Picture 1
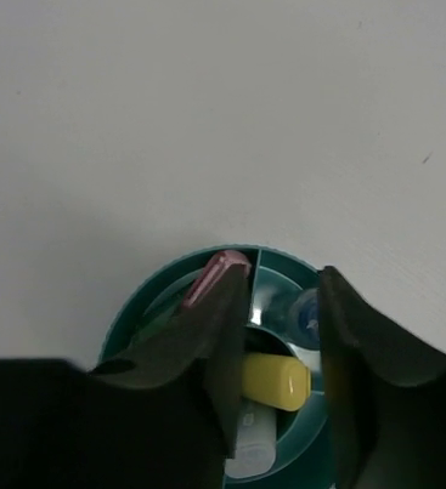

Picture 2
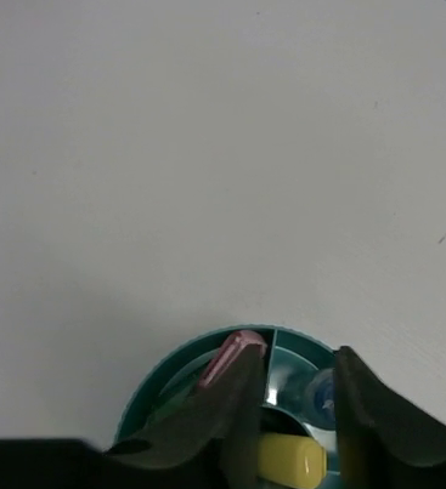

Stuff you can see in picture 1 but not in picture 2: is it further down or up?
Down.

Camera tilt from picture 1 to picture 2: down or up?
Up.

